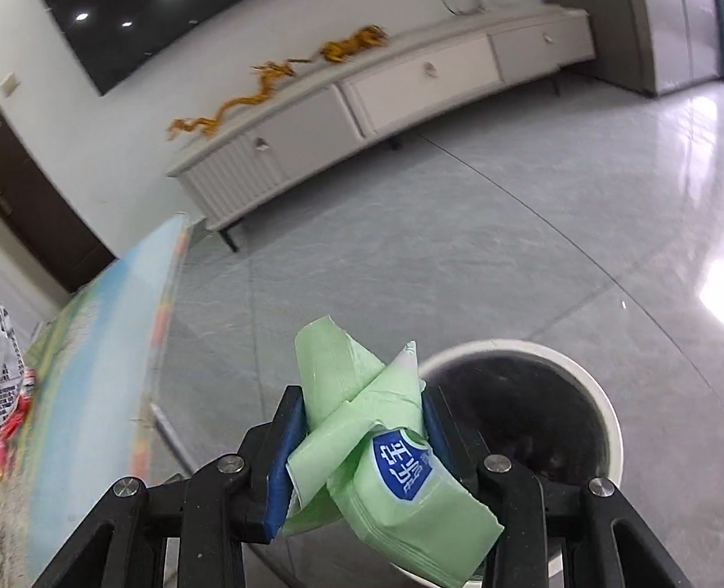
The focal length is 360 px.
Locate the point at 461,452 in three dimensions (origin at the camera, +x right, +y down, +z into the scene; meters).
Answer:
(0.025, 0.040, 0.081)

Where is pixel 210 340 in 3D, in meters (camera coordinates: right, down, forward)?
(-0.461, 0.139, 1.013)

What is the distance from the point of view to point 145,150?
1.20 m

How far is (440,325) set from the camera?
0.73 metres

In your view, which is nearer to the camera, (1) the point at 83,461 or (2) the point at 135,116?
(1) the point at 83,461

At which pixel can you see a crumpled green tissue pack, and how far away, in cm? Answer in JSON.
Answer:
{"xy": [368, 454], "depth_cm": 8.5}

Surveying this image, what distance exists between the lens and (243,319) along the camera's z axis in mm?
1005

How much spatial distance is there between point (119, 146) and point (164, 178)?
0.26m

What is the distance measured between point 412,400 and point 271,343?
829mm

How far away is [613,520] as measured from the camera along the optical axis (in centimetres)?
5.1

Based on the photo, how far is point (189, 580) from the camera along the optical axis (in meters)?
0.04

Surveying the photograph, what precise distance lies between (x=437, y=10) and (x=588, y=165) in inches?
36.86

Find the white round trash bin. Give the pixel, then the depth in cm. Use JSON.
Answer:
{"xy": [609, 413], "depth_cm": 25.1}

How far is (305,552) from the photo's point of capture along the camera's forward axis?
50.3cm

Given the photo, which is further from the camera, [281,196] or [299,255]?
[281,196]

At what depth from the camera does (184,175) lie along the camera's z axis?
1.06m

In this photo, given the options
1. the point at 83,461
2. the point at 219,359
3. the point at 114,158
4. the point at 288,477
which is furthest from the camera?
the point at 114,158

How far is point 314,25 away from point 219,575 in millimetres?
1517

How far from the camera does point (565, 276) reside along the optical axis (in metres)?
0.68
